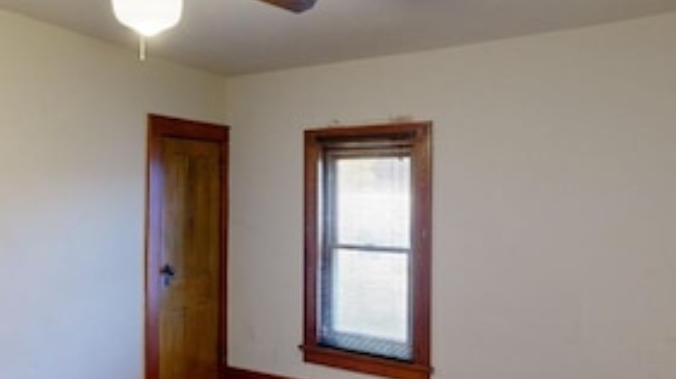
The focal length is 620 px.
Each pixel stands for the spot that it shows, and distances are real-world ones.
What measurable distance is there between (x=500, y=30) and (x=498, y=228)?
3.73ft

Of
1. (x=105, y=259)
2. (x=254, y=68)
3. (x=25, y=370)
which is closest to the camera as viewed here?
(x=25, y=370)

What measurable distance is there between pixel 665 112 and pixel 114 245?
3232mm

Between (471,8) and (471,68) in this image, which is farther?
(471,68)

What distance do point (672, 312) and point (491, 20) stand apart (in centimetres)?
183

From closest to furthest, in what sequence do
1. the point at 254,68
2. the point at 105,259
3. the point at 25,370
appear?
the point at 25,370 → the point at 105,259 → the point at 254,68

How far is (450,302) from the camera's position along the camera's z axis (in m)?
3.93

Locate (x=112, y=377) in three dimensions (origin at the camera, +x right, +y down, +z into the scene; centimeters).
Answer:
(-144, 120, 369)

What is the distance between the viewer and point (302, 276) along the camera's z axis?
4.46 metres

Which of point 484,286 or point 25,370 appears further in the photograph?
point 484,286

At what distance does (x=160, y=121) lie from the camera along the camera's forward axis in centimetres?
418

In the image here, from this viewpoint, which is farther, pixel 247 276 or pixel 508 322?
pixel 247 276

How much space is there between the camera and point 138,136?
158 inches

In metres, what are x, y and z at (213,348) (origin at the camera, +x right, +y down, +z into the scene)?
(-0.99, 1.25, 4.63)

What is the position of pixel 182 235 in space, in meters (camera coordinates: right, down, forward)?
(-1.15, 0.35, 4.40)

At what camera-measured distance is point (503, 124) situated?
12.7 feet

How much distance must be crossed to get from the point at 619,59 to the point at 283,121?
220cm

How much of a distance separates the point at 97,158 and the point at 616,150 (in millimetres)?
2993

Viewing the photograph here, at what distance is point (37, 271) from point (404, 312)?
7.63ft

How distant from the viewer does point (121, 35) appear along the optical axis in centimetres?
362

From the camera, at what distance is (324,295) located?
4.42m

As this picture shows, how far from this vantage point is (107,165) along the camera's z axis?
12.4ft

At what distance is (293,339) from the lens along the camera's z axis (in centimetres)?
447
